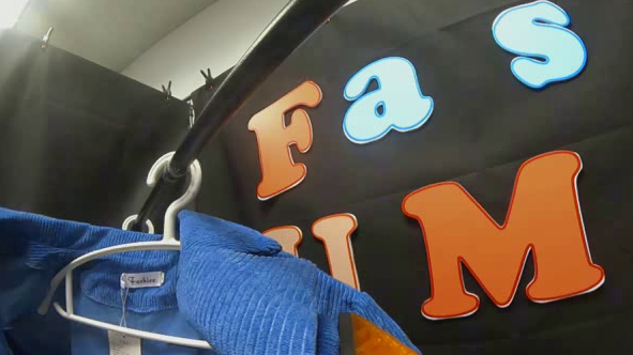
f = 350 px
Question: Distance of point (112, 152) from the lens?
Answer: Approximately 933 mm.

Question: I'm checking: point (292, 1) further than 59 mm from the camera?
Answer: yes

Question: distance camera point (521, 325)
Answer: It's about 528 mm away.

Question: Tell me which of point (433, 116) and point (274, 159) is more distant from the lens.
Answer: Point (274, 159) sits farther back.

